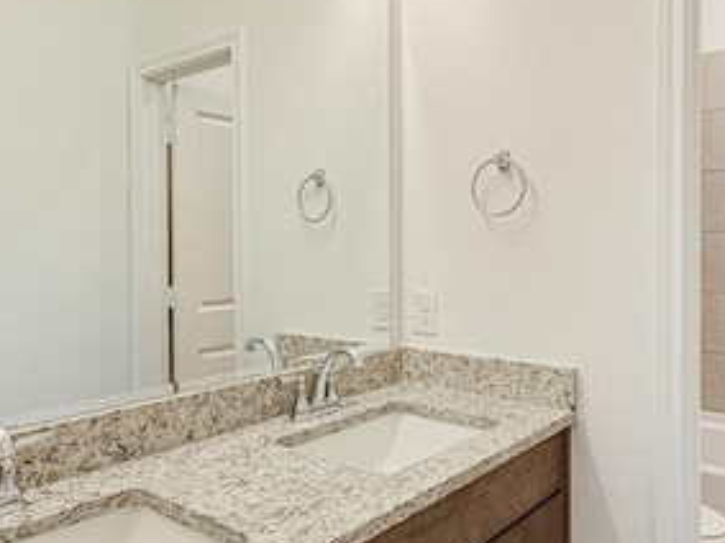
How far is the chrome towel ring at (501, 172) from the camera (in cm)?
173.4
